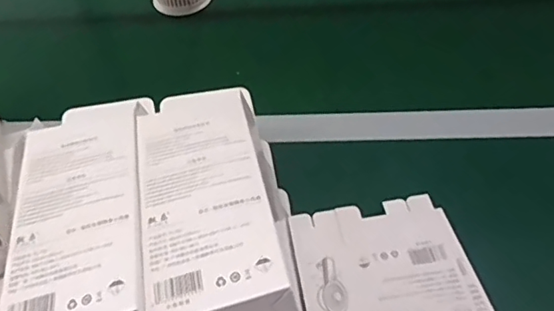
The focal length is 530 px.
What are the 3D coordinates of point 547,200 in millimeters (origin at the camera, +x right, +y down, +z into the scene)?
(281, 44, 579)

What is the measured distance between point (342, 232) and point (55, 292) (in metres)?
0.26

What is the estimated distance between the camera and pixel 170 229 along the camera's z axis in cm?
38.3

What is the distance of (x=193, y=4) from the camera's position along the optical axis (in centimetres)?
76.5

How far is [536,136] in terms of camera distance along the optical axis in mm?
590

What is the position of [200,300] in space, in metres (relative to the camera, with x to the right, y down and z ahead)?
(-0.050, 0.090, 0.348)

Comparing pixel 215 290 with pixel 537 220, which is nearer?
pixel 215 290

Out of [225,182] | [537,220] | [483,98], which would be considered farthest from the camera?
[483,98]

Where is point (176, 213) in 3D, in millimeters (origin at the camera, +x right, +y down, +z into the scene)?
(-75, 41, 392)

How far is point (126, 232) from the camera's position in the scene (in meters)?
0.38

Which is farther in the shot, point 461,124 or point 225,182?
point 461,124

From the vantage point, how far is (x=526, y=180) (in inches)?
23.08

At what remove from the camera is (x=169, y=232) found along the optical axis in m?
0.38

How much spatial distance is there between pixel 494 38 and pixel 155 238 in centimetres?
63.8

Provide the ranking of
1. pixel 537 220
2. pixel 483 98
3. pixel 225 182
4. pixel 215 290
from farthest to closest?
pixel 483 98, pixel 537 220, pixel 225 182, pixel 215 290

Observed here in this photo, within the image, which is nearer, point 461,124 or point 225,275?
point 225,275

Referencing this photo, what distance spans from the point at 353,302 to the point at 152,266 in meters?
0.19

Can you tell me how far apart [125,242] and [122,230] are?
0.44 inches

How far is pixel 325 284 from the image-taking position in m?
0.48

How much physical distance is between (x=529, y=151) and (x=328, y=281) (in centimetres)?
27.6

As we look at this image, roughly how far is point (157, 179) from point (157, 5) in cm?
43.8

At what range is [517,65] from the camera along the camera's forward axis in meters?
0.83

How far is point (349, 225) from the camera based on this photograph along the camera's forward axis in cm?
51.4
